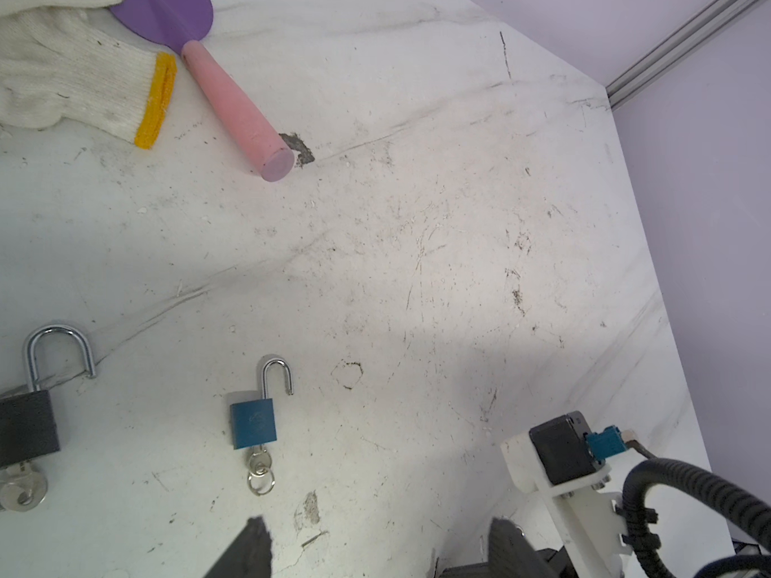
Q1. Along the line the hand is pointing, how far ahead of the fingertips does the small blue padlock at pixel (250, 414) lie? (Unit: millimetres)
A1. about 118 millimetres

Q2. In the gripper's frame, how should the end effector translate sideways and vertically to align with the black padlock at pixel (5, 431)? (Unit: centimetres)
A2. 16.7 centimetres to the left; 2.7 centimetres down

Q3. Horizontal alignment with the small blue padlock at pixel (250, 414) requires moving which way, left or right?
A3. left

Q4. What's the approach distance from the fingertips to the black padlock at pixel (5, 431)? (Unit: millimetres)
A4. about 72 millimetres

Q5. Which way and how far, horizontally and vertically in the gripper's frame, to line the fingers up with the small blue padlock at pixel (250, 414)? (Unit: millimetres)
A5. 77 millimetres to the left; 56 millimetres down

